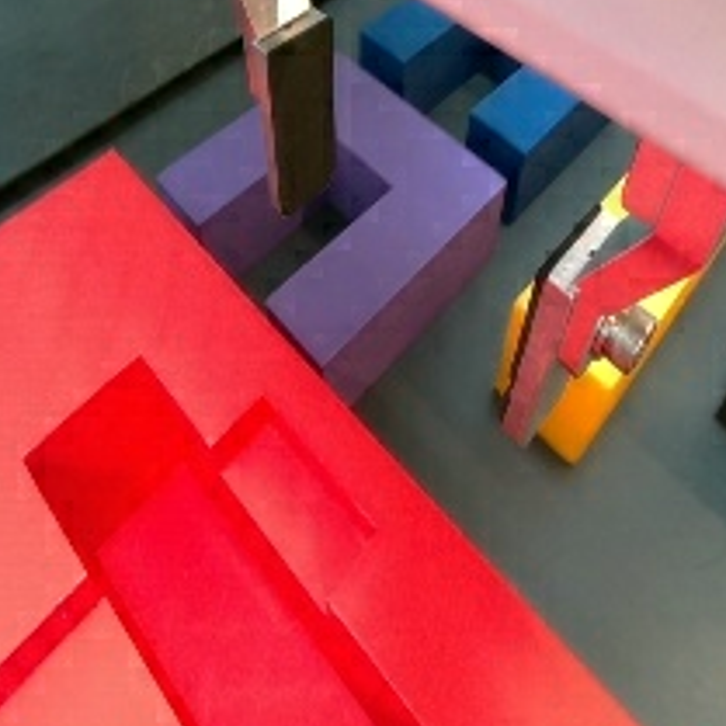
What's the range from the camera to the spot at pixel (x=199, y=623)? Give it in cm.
16.1 cm
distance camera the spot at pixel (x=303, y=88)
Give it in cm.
15.8 cm
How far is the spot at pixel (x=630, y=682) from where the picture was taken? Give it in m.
0.160 m
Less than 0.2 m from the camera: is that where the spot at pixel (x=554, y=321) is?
yes
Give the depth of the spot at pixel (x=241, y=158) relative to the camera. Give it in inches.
8.8 in
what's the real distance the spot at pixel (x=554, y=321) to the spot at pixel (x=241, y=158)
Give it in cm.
15.5 cm
